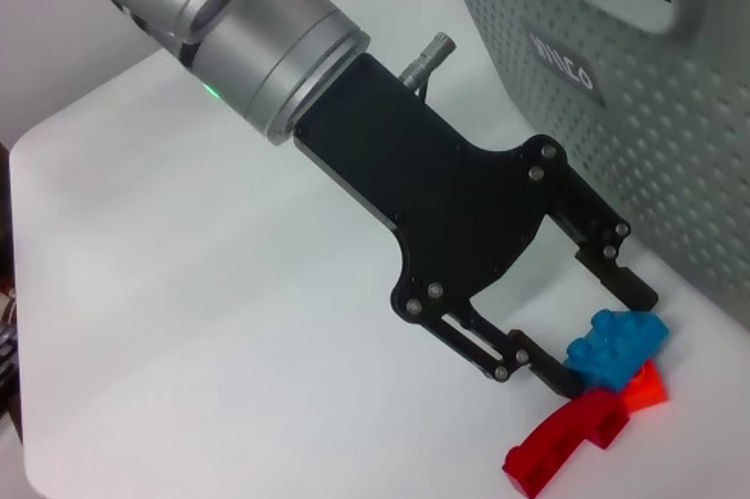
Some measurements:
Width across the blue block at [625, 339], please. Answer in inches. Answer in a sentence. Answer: The physical width of the blue block at [625, 339] comes out to 1.3 inches.
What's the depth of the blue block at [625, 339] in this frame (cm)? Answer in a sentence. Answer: Measured from the camera, the blue block at [625, 339] is 34.6 centimetres away.
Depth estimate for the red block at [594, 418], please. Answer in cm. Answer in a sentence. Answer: From the lens, the red block at [594, 418] is about 33.3 centimetres away.
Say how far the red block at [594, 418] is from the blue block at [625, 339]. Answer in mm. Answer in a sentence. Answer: Measured in 3D, the distance from the red block at [594, 418] to the blue block at [625, 339] is 33 millimetres.
